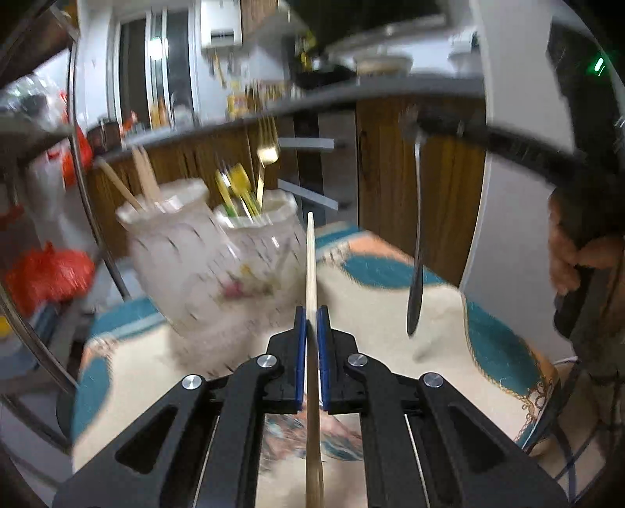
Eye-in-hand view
If I drew a straight line from the patterned tablecloth at (391, 305) to point (398, 218), how long would it be? Roughly is fine. Say it as you would aloud. If it isn't there, say "absent". four hundred fifty-four millimetres
